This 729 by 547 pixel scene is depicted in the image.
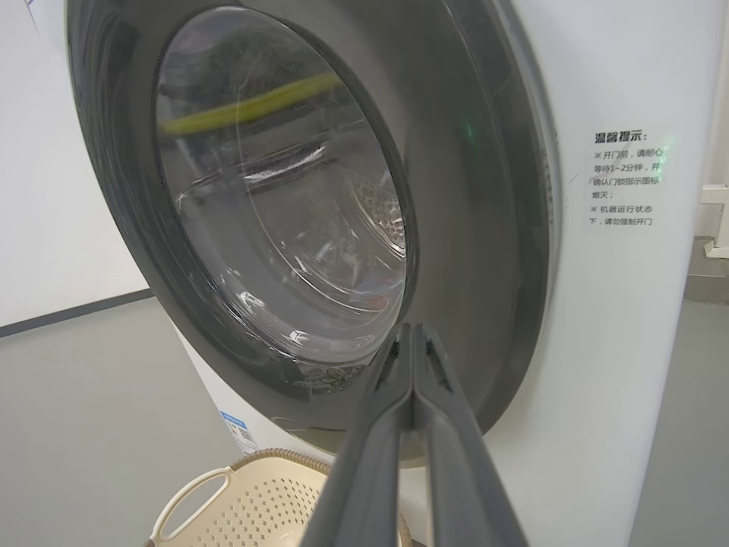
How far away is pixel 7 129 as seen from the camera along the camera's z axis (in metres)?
1.231

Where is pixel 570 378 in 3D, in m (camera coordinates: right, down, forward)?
(0.125, 0.064, 0.215)

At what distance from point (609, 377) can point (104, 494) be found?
82.7 cm

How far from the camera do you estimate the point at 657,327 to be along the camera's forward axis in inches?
6.79

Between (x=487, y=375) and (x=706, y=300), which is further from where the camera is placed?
(x=706, y=300)

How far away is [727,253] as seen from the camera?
73.2 cm

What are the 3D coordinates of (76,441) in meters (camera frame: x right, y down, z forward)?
(-0.611, 0.356, 0.825)

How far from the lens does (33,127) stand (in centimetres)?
125.9

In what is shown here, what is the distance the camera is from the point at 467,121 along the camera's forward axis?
0.485 feet

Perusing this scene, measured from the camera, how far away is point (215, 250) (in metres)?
0.408

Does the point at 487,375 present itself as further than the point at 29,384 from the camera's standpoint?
No

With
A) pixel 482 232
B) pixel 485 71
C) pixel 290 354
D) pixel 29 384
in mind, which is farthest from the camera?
pixel 29 384

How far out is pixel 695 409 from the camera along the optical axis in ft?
1.768

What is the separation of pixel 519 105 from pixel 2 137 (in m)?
1.673

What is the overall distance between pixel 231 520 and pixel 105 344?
96.8 centimetres

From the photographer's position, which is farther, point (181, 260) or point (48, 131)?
point (48, 131)

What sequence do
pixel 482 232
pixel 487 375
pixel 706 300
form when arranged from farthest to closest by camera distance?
pixel 706 300 → pixel 487 375 → pixel 482 232

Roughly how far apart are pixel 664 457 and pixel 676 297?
493 millimetres

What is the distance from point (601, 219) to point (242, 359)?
35.7 cm

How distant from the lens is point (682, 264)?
6.17 inches

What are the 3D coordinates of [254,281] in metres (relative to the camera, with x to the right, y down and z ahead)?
(-0.116, 0.009, 0.407)

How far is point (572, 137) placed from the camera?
0.525ft

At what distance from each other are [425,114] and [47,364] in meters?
1.456
